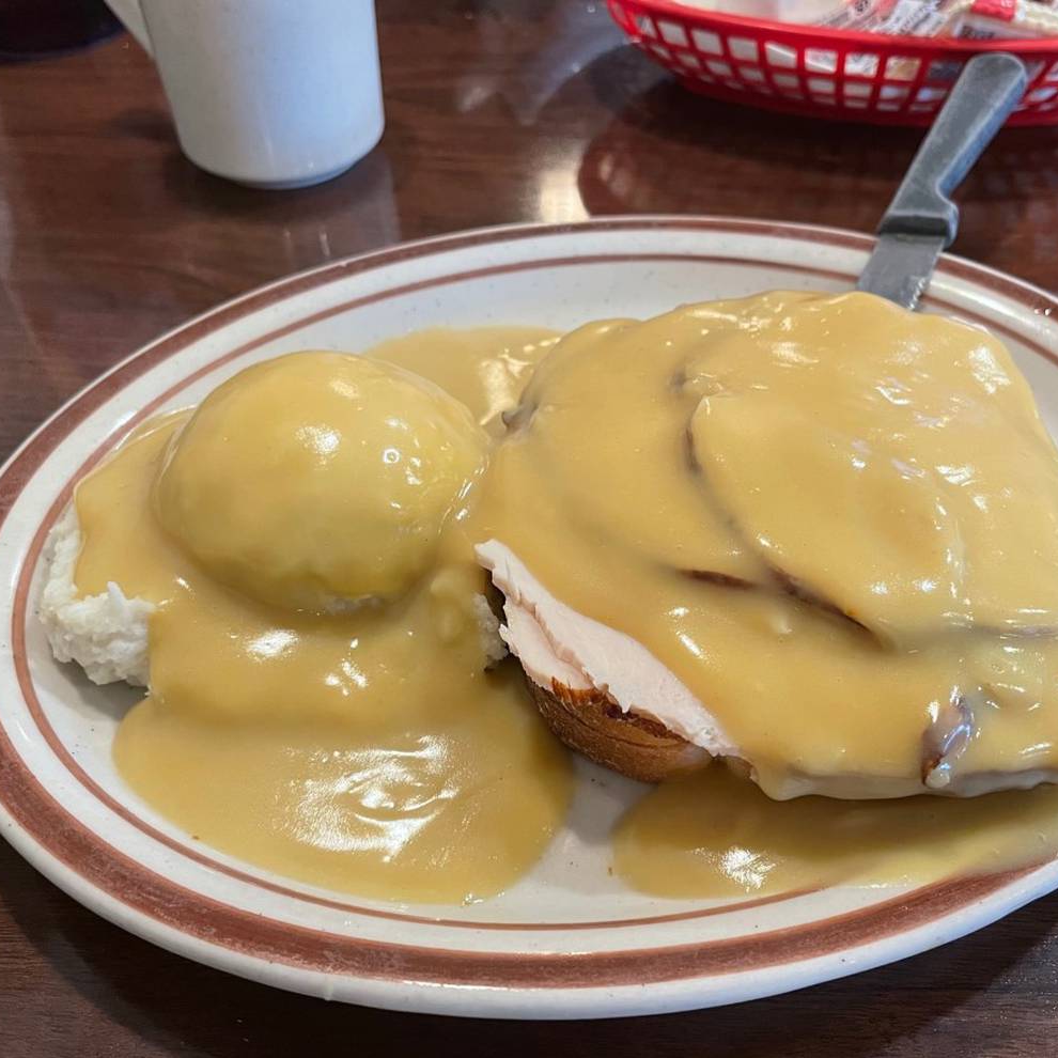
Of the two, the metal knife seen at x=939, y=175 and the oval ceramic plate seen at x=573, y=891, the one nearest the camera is the oval ceramic plate.
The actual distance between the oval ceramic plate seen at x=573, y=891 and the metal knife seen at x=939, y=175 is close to 24.2cm.
